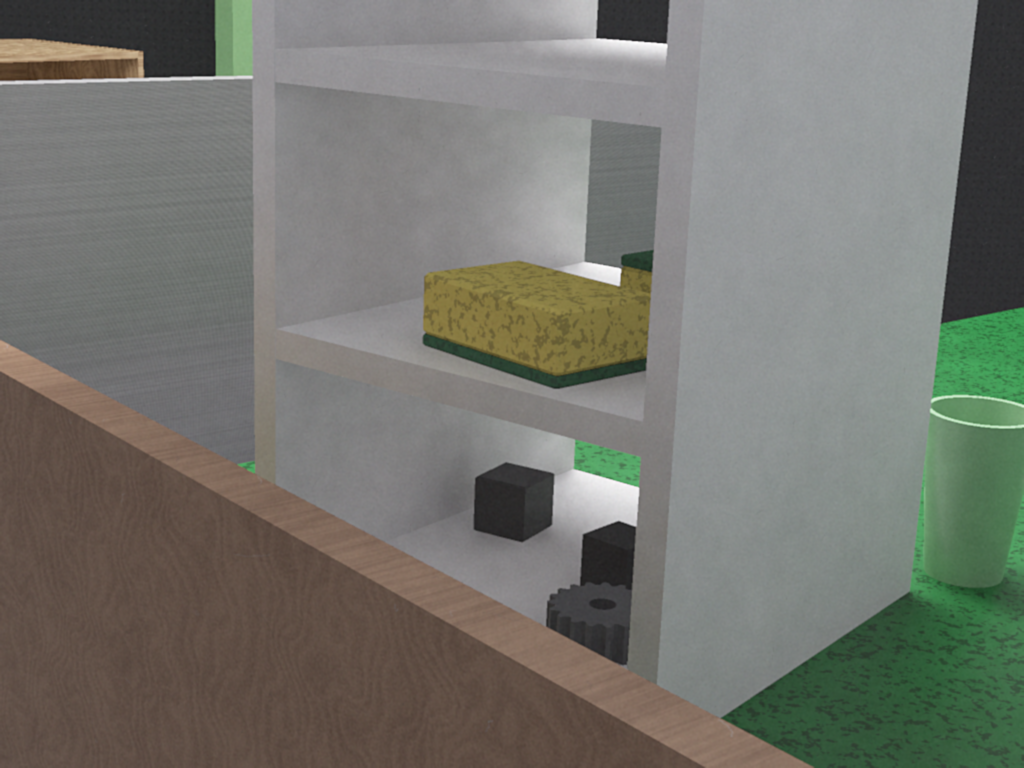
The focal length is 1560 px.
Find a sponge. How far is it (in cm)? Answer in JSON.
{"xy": [537, 322], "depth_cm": 70.6}
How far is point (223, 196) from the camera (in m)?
1.24
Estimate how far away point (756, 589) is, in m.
0.74
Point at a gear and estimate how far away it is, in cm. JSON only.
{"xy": [593, 618], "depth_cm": 75.5}
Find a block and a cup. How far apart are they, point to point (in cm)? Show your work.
Block: pixel (513, 501), depth ≈ 90.0 cm
Cup: pixel (972, 488), depth ≈ 88.5 cm
Offset in the image plane ≈ 26.1 cm
Depth offset = 90.0 - 88.5 = 1.5 cm
Straight-line distance = √(offset in the image plane² + depth offset²) = √(26.1² + 1.5²) = 26.1 cm
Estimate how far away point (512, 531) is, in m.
0.91
